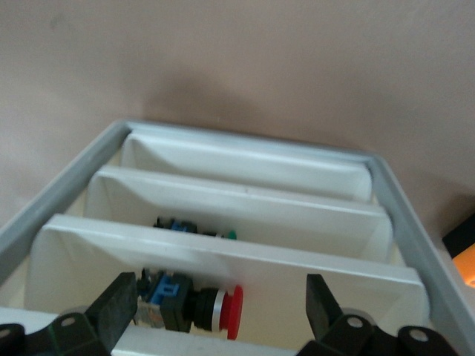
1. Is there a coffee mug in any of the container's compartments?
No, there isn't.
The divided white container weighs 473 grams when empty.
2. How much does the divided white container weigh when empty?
473 grams
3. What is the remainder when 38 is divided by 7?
The remainder is 3.
4. Robot, is the red-capped push button @ (195, 309) under 12cm from your finger tips?
Yes
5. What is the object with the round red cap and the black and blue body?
It is a push button switch.
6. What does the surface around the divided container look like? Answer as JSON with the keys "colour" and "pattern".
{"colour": "beige", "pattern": "plain"}
